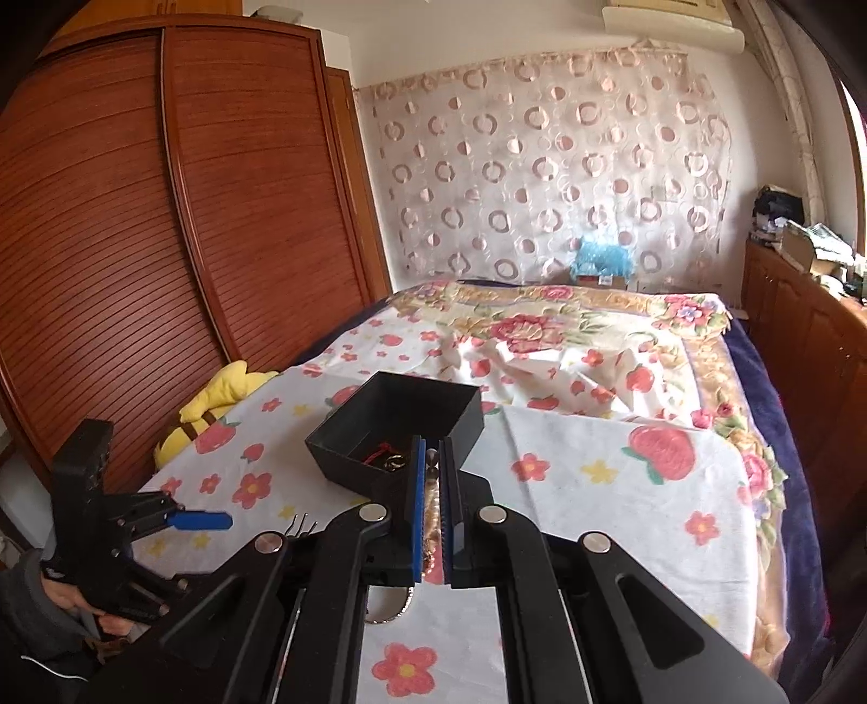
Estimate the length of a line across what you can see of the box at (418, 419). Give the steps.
Actual size ≈ 17.0 cm
Endpoints: (311, 453), (480, 400)
Size in the image = √((480 - 311)² + (453 - 400)²) = 177 px
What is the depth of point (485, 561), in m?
0.068
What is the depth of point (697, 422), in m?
0.589
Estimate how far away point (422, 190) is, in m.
2.022
